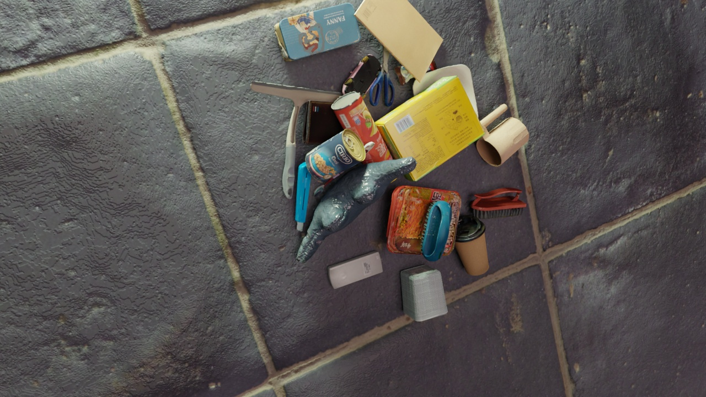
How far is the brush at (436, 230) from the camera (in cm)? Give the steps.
Opposite edges: (441, 200), (431, 261)
Physical size parallel to the image plane ≈ 14.1 cm
Apparent size = √((441 − 431)² + (261 − 200)²) = 62 px
Focal length ≈ 510 px
Distance = focal length × physical size ÷ apparent size = 510 × 14.1 ÷ 62 = 116.0 cm
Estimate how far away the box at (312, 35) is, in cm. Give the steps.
Opposite edges: (278, 42), (356, 20)
Physical size parallel to the image plane ≈ 17.3 cm
Apparent size = √((356 − 278)² + (42 − 20)²) = 81 px
Distance = focal length × physical size ÷ apparent size = 510 × 17.3 ÷ 81 = 108.9 cm
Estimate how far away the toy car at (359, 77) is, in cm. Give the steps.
Opposite edges: (369, 54), (343, 94)
Physical size parallel to the image plane ≈ 10.9 cm
Apparent size = √((369 − 343)² + (94 − 54)²) = 48 px
Distance = focal length × physical size ÷ apparent size = 510 × 10.9 ÷ 48 = 115.8 cm
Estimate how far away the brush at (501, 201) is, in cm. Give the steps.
Opposite edges: (471, 210), (526, 204)
Physical size parallel to the image plane ≈ 14.2 cm
Apparent size = √((526 − 471)² + (210 − 204)²) = 55 px
Distance = focal length × physical size ÷ apparent size = 510 × 14.2 ÷ 55 = 131.7 cm
